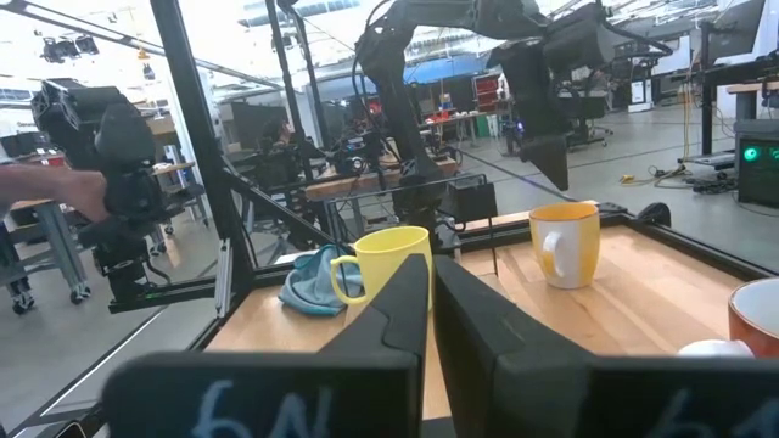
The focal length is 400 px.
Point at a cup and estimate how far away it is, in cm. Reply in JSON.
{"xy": [564, 223], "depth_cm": 51.2}
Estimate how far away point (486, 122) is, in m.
4.579
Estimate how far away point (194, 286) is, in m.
0.770
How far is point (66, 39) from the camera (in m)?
3.684
